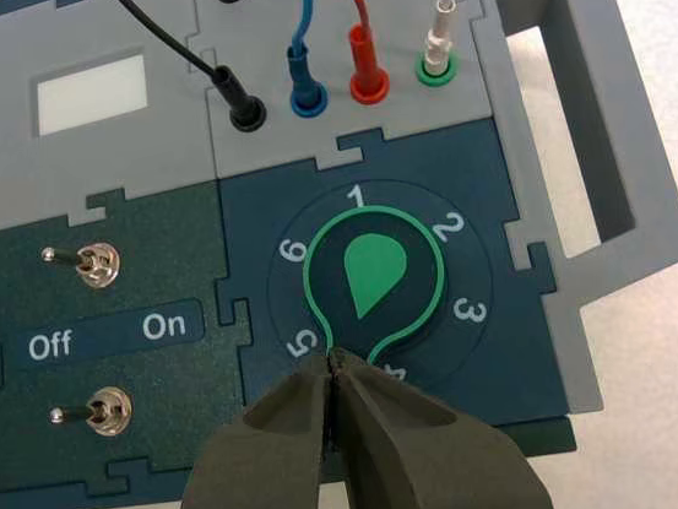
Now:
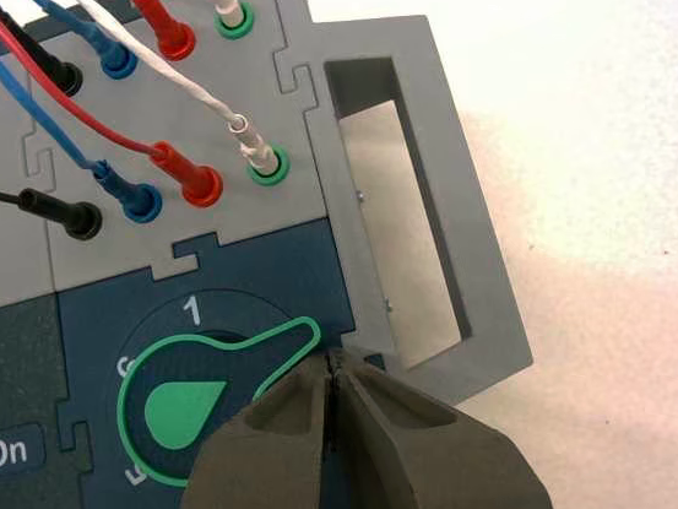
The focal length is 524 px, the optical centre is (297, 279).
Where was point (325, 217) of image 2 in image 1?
[490, 117]
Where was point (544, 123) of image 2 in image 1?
[661, 71]
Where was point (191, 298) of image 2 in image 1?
[356, 187]
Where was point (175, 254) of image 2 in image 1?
[340, 147]
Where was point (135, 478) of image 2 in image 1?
[297, 351]
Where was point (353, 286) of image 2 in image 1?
[518, 180]
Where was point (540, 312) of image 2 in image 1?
hidden
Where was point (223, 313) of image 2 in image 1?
[388, 201]
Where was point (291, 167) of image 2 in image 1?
[457, 70]
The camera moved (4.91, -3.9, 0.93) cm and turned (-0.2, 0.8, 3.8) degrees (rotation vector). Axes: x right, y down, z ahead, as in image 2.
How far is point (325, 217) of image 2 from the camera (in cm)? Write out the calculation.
In image 1: (490, 117)
Lens distortion: small
With the camera's turn undone = (490, 117) rotated by (0.2, -0.8, -3.8) degrees = (471, 104)
Disparity in x = 471 − 325 = 146 px
Pixels from centre = 471 − 297 = 174 px
Depth = (focal length × move right − pixels from centre × move ahead) ÷ disparity = (524 × 4.91 − 174 × 0.93) ÷ 146 = (2572.84 − 161.82) ÷ 146 = 2411.02 ÷ 146 = 16.5 cm
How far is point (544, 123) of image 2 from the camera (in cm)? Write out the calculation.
In image 1: (661, 71)
Lens distortion: small
With the camera's turn undone = (661, 71) rotated by (0.2, -0.8, -3.8) degrees = (636, 48)
Disparity in x = 636 − 544 = 92 px
Pixels from centre = 636 − 297 = 339 px
Depth = (focal length × move right − pixels from centre × move ahead) ÷ disparity = (524 × 4.91 − 339 × 0.93) ÷ 92 = (2572.84 − 315.27) ÷ 92 = 2257.57 ÷ 92 = 24.5 cm
